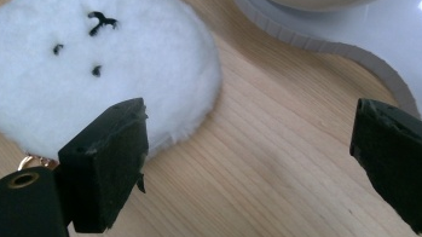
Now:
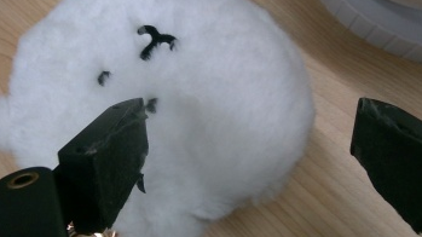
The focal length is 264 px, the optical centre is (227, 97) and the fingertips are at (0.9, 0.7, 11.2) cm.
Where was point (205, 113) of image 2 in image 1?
[137, 73]
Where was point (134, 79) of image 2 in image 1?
[83, 49]
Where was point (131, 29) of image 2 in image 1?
[82, 13]
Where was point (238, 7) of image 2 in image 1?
[167, 1]
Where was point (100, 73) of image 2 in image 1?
[56, 45]
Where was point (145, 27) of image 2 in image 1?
[94, 12]
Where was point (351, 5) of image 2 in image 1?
[252, 5]
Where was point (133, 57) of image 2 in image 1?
[83, 33]
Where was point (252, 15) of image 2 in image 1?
[177, 7]
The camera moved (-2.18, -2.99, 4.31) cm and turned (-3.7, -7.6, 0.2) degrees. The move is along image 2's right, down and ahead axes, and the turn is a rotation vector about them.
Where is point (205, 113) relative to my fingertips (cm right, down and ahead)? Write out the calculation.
Same point in image 1: (137, 73)
Lens distortion: small
With the camera's turn undone = (137, 73) rotated by (3.7, 7.6, -0.2) degrees = (174, 57)
Disparity in y = 57 - 113 = -56 px
Pixels from centre = 57 - 97 = -40 px
Depth = (focal length · move down - pixels from centre · move ahead) / disparity = (264 · (-2.99) - (-40) · 4.31) / (-56) = (-789.36 - (-172.4)) / (-56) = -616.96 / (-56) = 11.0 cm
Right of the camera = (x - centre x) · depth / focal length = (205 - 227) · 11.0 / 264 = -0.9 cm
Down from the camera = (y - centre y) · depth / focal length = (113 - 97) · 11.0 / 264 = 0.7 cm
Offset = (right, down, depth) - fingertips = (-0.9, 0.7, 11.0) - (0.9, 0.7, 11.2) = (-1.8, 0.0, -0.2) cm
Between the fingers? yes
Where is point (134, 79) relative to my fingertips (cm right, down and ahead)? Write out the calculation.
Same point in image 1: (83, 49)
Lens distortion: small
With the camera's turn undone = (83, 49) rotated by (3.7, 7.6, -0.2) degrees = (124, 35)
Disparity in y = 35 - 79 = -44 px
Pixels from centre = 35 - 97 = -62 px
Depth = (focal length · move down - pixels from centre · move ahead) / disparity = (264 · (-2.99) - (-62) · 4.31) / (-44) = (-789.36 - (-267.22)) / (-44) = -522.14 / (-44) = 11.9 cm
Right of the camera = (x - centre x) · depth / focal length = (134 - 227) · 11.9 / 264 = -4.2 cm
Down from the camera = (y - centre y) · depth / focal length = (79 - 97) · 11.9 / 264 = -0.8 cm
Offset = (right, down, depth) - fingertips = (-4.2, -0.8, 11.9) - (0.9, 0.7, 11.2) = (-5.1, -1.5, 0.7) cm
Between the fingers? no
